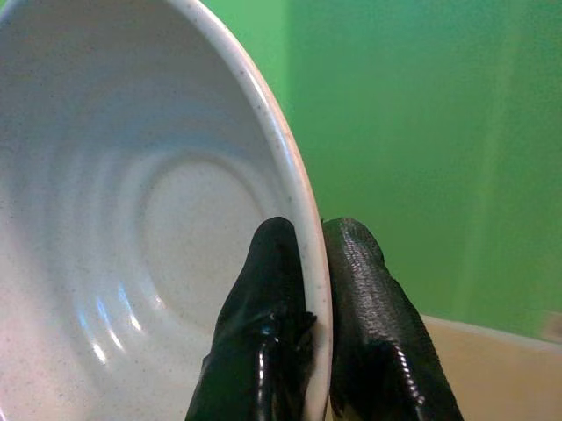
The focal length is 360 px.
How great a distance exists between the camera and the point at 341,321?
6.3 centimetres

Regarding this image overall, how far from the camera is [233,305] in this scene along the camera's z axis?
66 mm

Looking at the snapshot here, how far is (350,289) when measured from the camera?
6.5cm

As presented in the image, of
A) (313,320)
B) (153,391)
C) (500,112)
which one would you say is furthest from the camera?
(500,112)

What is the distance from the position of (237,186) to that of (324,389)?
0.220 ft

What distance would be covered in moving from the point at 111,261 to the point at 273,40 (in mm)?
265

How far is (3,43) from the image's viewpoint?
4.27 inches

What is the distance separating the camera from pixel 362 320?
60 millimetres

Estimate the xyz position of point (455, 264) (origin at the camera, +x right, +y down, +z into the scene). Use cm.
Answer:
(15.5, 5.1, 31.9)

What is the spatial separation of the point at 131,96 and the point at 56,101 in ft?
0.099

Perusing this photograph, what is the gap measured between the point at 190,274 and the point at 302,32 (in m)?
0.266

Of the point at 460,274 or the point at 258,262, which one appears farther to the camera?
the point at 460,274

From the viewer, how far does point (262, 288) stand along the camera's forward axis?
6.5 centimetres

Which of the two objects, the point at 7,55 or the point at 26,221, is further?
the point at 26,221

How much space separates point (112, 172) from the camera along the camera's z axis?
140 millimetres

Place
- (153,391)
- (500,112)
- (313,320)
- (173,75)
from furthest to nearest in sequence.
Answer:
(500,112), (153,391), (173,75), (313,320)

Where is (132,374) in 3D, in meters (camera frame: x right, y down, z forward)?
(-0.062, 0.069, 0.145)

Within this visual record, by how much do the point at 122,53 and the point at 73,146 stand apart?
0.156 ft

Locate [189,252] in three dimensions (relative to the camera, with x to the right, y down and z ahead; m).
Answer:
(-0.035, 0.017, 0.133)

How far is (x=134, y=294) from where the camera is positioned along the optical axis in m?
0.149

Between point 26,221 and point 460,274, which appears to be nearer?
point 26,221

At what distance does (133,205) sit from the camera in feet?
0.470

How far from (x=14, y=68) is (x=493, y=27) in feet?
0.941
